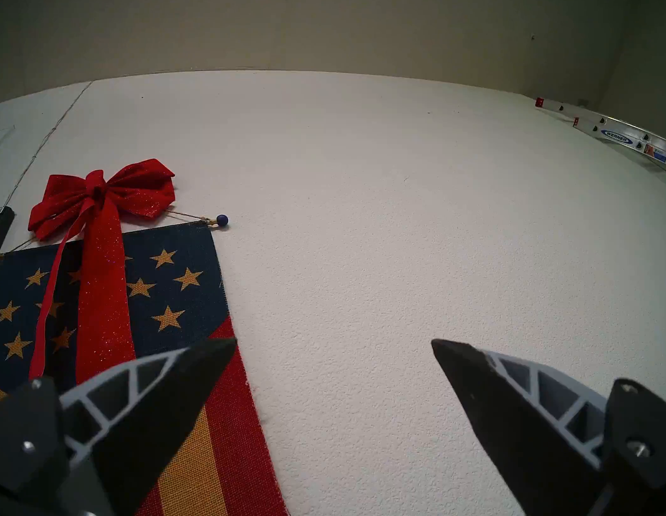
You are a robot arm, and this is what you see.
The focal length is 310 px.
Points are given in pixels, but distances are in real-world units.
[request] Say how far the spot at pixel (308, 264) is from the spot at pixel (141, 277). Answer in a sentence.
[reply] It's about 8.9 in.
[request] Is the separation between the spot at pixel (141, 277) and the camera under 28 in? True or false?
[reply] True.
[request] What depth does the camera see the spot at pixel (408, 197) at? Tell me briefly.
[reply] About 25.7 in from the camera.
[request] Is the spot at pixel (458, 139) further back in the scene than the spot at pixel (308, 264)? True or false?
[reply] True.
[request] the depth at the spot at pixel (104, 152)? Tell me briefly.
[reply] Somewhere near 25.7 in.
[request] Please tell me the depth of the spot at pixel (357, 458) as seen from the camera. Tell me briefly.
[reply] 10.3 in.
